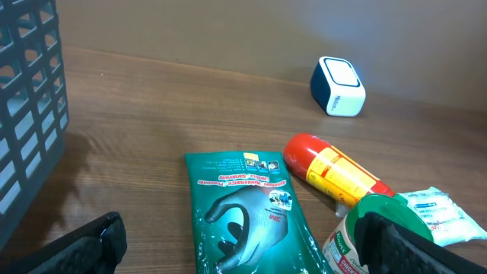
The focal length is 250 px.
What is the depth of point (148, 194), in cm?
28.4
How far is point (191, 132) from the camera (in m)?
0.389
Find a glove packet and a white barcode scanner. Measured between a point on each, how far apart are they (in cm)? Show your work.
Glove packet: pixel (254, 239), depth ≈ 24.5 cm
White barcode scanner: pixel (337, 87), depth ≈ 50.6 cm
Offset across the image ≈ 27.2 cm
Depth offset = 50.6 − 24.5 = 26.1 cm
Distance = √(offset across the image² + depth offset²) = √(27.2² + 26.1²) = 37.7 cm
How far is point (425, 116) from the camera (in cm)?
64.9
